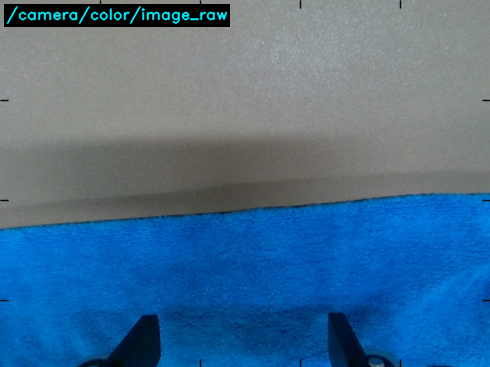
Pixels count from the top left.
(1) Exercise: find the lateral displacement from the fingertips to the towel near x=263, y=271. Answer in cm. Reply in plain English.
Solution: Close to 1.0 centimetres to the right.
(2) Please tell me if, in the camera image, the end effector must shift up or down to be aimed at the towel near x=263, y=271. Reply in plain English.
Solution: Move the hand up.
